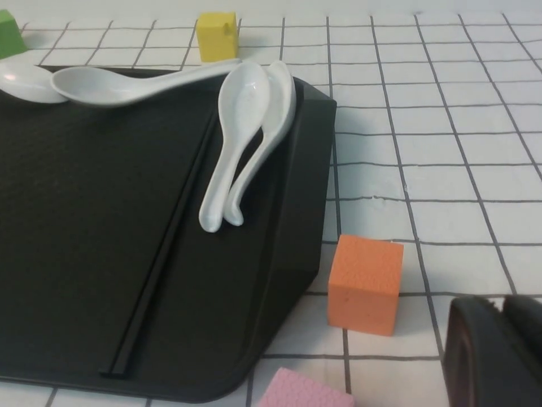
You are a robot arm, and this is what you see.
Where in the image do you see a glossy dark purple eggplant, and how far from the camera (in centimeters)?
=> I can't see the glossy dark purple eggplant here.
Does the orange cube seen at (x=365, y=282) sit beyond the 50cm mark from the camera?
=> no
